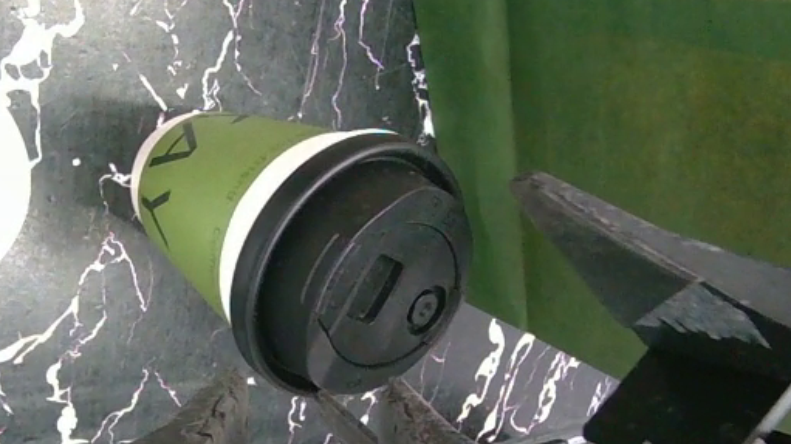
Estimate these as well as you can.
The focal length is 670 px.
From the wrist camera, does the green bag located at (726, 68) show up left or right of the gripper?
Right

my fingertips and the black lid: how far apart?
Roughly 4.9 centimeters

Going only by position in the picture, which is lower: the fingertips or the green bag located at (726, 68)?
The fingertips

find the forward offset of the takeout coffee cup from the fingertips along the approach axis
Roughly 5.6 centimeters

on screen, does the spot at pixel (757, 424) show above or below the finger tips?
Below

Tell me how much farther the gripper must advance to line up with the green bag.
Roughly 11.9 centimeters

